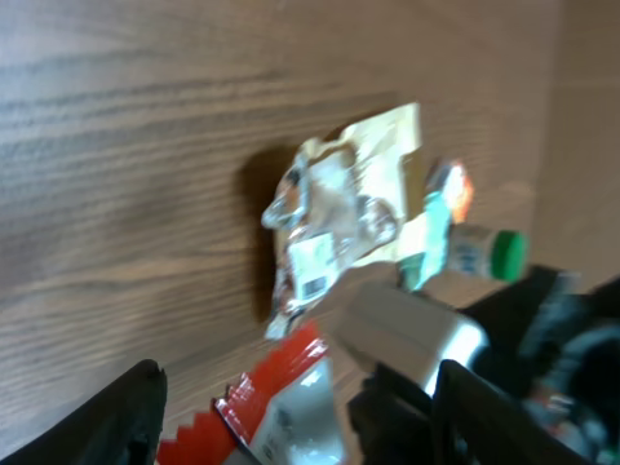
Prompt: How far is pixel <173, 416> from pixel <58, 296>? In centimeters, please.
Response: Estimated: 12.1 cm.

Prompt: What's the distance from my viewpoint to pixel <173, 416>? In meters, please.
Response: Maybe 0.281 m.

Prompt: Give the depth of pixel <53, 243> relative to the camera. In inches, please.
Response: Pixel <53, 243> sits about 8.1 in away.

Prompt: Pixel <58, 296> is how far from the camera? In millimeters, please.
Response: Around 212 mm.

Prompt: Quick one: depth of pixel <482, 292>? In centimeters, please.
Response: Around 72.2 cm.

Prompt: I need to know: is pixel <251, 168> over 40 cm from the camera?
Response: No

